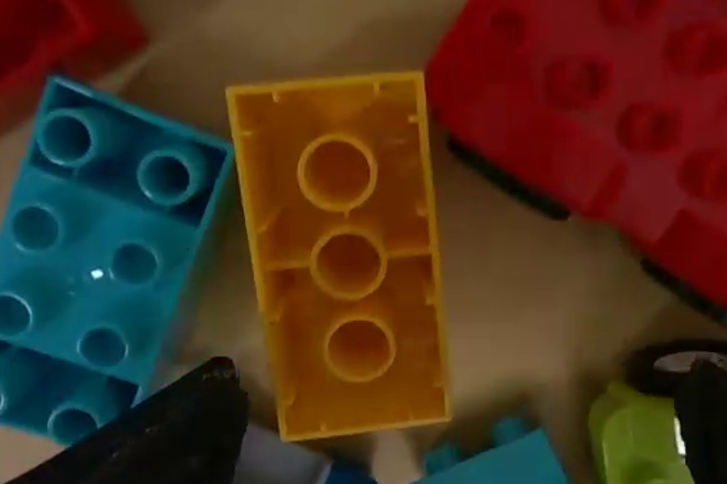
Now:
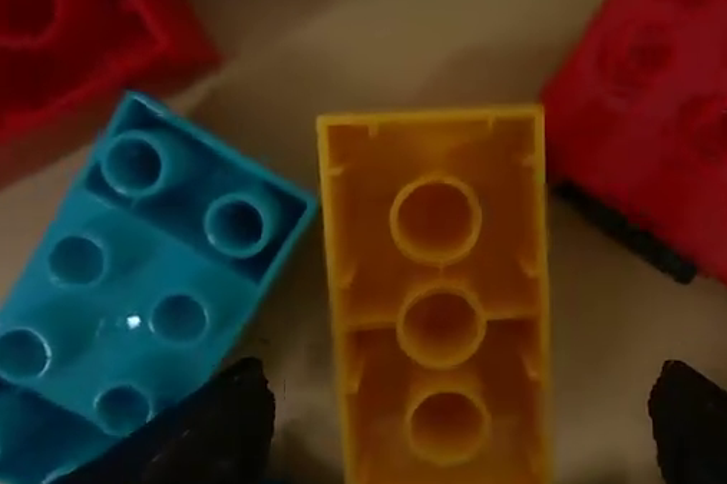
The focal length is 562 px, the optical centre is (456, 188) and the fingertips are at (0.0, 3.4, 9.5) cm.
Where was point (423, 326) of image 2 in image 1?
[335, 265]
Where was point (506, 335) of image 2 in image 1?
[413, 273]
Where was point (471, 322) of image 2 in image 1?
[375, 261]
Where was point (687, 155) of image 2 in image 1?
[553, 109]
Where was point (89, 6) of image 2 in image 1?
out of view
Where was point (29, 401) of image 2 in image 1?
[22, 357]
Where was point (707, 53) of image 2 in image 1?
[568, 21]
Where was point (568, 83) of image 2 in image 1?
[450, 51]
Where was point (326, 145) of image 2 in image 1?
[235, 111]
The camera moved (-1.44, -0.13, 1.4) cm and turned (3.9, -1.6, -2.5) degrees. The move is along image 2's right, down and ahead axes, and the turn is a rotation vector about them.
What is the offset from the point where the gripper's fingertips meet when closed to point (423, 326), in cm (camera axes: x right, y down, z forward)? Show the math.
In image 1: (335, 265)
Lens distortion: small
Without the rotation = (335, 265) rotated by (-3.9, 1.6, 2.5) degrees = (346, 299)
Shift in x = 346 − 423 = -77 px
Pixels from centre = 346 − 456 = -110 px
Depth = (focal length × move right − pixels from centre × move ahead) / shift = (562 × (-1.44) − (-110) × 1.4) / (-77) = (-809.28 − (-154)) / (-77) = -655.28 / (-77) = 8.5 cm
Right of the camera = (x − centre x) × depth / focal length = (423 − 456) × 8.5 / 562 = -0.5 cm
Down from the camera = (y − centre y) × depth / focal length = (326 − 188) × 8.5 / 562 = 2.1 cm
Offset = (right, down, depth) − fingertips = (-0.5, 2.1, 8.5) − (0.0, 3.4, 9.5) = (-0.5, -1.3, -1.0) cm
Between the fingers? maybe
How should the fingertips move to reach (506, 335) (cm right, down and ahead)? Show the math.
In image 1: (413, 273)
Lens distortion: small
Without the rotation = (413, 273) rotated by (-3.9, 1.6, 2.5) degrees = (424, 311)
Shift in x = 424 − 506 = -82 px
Pixels from centre = 424 − 456 = -32 px
Depth = (focal length × move right − pixels from centre × move ahead) / shift = (562 × (-1.44) − (-32) × 1.4) / (-82) = (-809.28 − (-44.8)) / (-82) = -764.48 / (-82) = 9.3 cm
Right of the camera = (x − centre x) × depth / focal length = (506 − 456) × 9.3 / 562 = 0.8 cm
Down from the camera = (y − centre y) × depth / focal length = (335 − 188) × 9.3 / 562 = 2.4 cm
Offset = (right, down, depth) − fingertips = (0.8, 2.4, 9.3) − (0.0, 3.4, 9.5) = (0.8, -1.0, -0.2) cm
Between the fingers? yes
